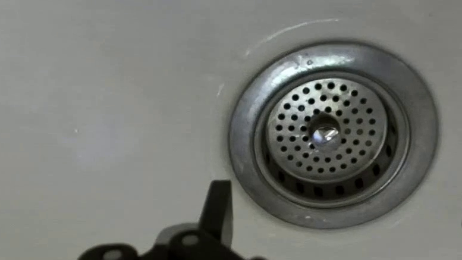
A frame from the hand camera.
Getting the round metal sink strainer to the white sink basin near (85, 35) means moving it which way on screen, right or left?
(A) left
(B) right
(A)

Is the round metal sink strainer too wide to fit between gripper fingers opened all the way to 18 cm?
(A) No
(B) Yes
(A)

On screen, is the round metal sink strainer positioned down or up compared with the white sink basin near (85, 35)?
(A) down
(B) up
(A)

